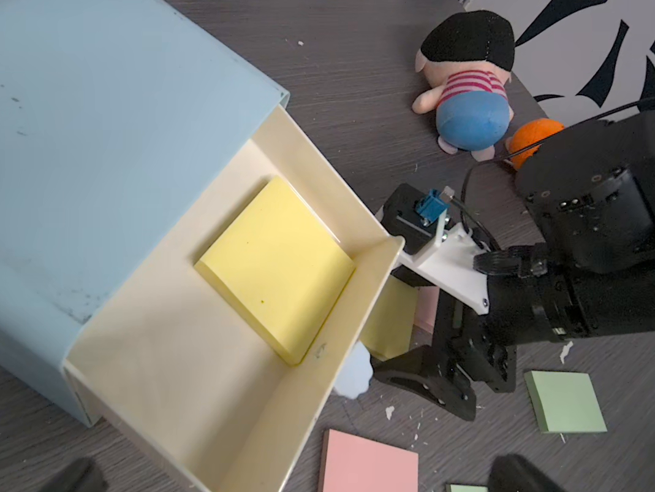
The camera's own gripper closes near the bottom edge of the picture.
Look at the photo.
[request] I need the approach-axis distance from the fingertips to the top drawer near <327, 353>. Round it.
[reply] 11 cm.
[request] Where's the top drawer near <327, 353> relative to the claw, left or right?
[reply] Right.
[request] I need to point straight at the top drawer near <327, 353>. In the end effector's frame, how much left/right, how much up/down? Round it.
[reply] Right 2 cm / down 5 cm.
